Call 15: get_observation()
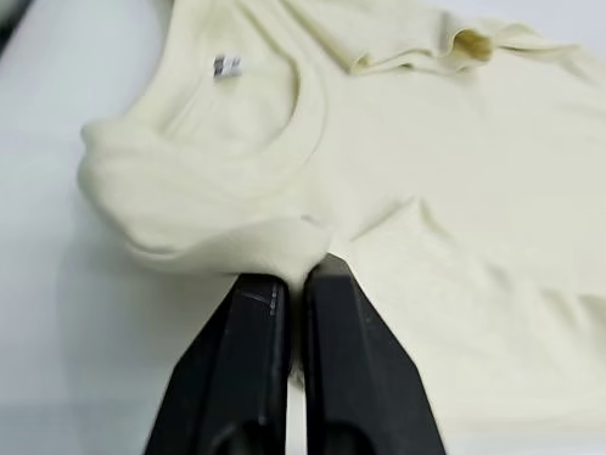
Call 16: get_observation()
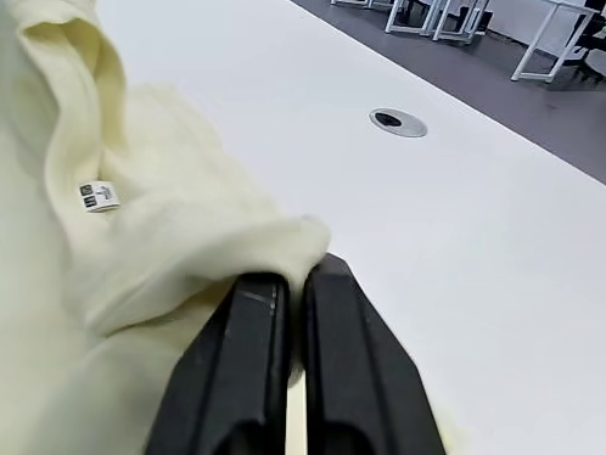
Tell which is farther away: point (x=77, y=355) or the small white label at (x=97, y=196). the small white label at (x=97, y=196)
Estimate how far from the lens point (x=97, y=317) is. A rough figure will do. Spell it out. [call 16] twelve centimetres
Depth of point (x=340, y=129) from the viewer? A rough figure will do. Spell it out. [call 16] thirty-three centimetres
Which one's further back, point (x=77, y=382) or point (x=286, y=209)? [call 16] point (x=286, y=209)
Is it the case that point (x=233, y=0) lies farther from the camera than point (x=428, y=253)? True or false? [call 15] true
